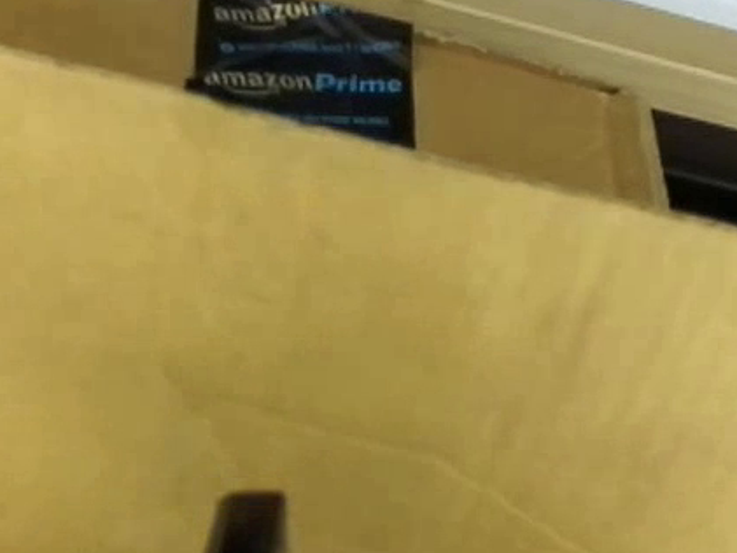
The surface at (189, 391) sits 23.6 cm from the camera.
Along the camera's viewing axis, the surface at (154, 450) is 24.2 cm out.
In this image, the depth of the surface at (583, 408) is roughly 24.0 cm.
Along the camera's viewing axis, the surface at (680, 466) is 24.7 cm out.
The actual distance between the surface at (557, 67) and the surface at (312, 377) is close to 27.8 cm.
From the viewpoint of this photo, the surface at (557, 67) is 48.3 cm away.
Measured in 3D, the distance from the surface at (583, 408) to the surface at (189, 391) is 7.4 cm.
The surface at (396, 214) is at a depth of 22.0 cm.
